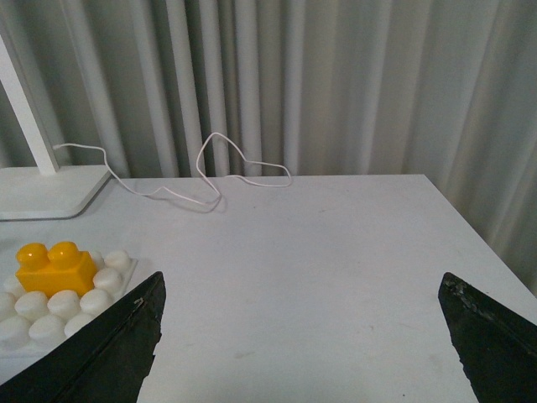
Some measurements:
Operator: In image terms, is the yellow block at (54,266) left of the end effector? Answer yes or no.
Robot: yes
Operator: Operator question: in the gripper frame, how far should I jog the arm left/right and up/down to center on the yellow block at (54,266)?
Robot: left: 217 mm, then down: 144 mm
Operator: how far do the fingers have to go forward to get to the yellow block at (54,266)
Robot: about 173 mm
